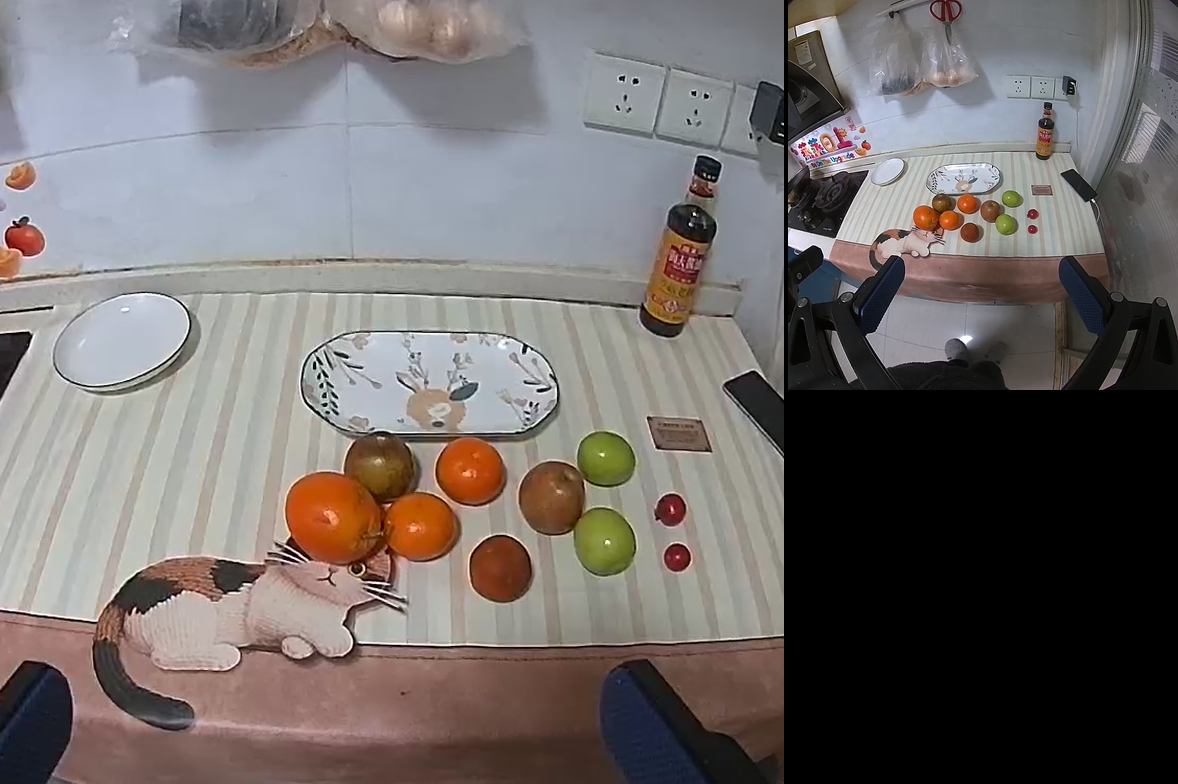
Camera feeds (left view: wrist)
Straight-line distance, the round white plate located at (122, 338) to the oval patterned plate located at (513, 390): nineteen inches.
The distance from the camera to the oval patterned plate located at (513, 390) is twenty-seven inches.
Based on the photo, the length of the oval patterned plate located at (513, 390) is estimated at eleven inches.
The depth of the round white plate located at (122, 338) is thirty inches.
